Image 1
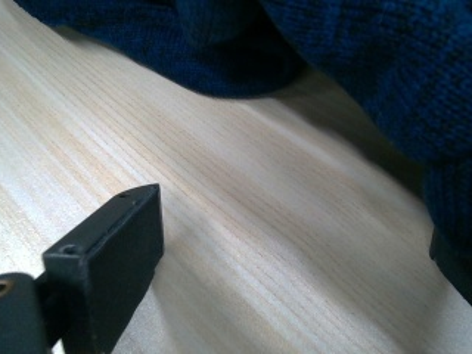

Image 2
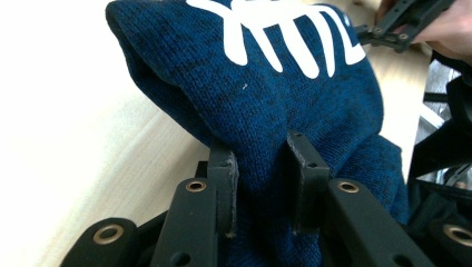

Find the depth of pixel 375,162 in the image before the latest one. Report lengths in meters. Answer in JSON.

{"result_m": 0.11}

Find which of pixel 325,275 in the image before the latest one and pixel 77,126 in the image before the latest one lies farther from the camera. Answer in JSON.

{"result": "pixel 77,126 in the image before the latest one"}

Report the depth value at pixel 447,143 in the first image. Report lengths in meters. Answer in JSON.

{"result_m": 0.06}

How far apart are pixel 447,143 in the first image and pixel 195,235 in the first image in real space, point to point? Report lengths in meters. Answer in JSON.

{"result_m": 0.08}

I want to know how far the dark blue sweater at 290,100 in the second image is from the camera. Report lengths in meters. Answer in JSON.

{"result_m": 0.12}

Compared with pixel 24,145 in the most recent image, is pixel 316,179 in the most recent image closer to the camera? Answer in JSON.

{"result": true}

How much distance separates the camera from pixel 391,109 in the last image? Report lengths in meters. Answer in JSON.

{"result_m": 0.27}

